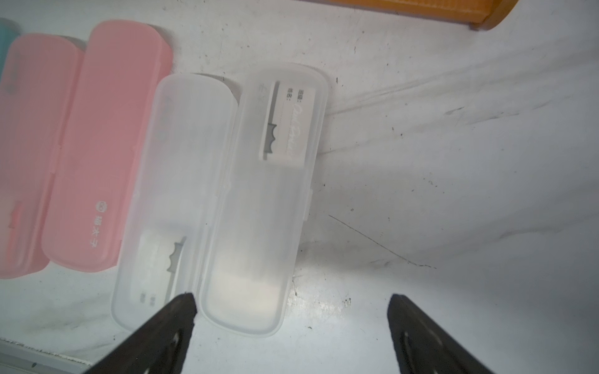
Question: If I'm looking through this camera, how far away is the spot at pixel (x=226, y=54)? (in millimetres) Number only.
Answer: 202

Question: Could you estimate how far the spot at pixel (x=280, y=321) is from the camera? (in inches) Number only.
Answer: 7.1

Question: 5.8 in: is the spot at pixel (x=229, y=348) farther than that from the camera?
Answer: yep

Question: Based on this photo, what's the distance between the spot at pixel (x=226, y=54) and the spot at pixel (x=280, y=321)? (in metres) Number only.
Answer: 0.235

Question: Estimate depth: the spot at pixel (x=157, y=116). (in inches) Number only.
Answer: 7.8

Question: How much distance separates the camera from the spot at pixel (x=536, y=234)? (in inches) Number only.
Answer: 6.8

